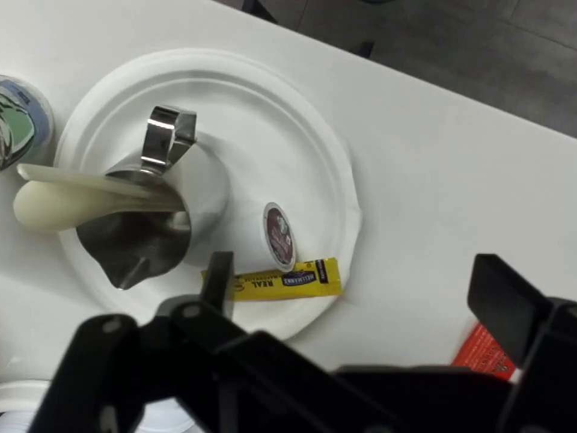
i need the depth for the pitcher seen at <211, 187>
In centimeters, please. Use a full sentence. Measured from the camera, the pitcher seen at <211, 187> is 28.6 centimeters away.
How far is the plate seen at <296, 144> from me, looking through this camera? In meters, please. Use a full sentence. The depth of the plate seen at <296, 144> is 0.308 meters.
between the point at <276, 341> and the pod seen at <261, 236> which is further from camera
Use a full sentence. Comparing the pod seen at <261, 236> and the point at <276, 341>, the more distant object is the pod seen at <261, 236>.
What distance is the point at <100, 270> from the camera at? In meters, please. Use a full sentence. From the lens, the point at <100, 270> is about 0.340 meters away.
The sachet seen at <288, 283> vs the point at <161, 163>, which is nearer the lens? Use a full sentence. When the sachet seen at <288, 283> and the point at <161, 163> are compared by distance to the camera, the closer is the point at <161, 163>.
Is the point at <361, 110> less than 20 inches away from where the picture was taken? Yes.
